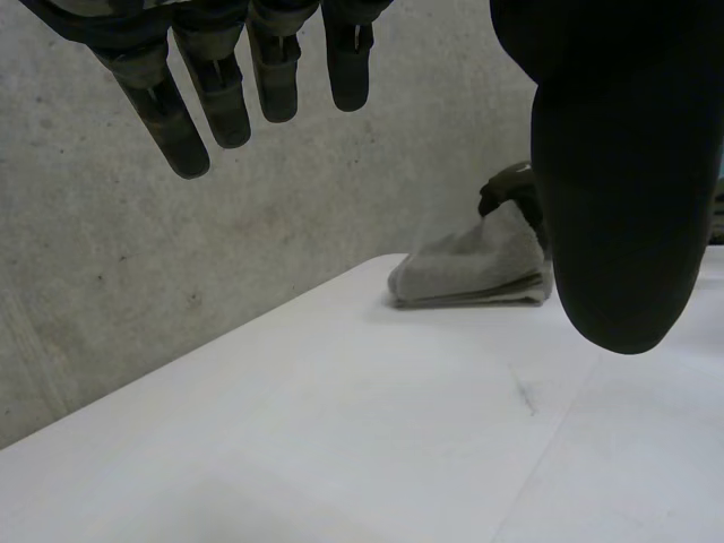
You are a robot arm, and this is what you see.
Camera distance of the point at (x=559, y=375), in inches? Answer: Maybe 15.6 in.
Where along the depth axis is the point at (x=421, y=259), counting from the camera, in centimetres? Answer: Maybe 62.9 cm.
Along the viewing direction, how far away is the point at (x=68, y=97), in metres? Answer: Looks like 0.559 m.
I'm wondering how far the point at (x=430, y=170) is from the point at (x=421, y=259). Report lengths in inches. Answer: ~22.7 in
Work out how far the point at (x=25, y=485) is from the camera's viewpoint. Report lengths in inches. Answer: I'd estimate 16.9 in.
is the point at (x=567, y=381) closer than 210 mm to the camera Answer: nope
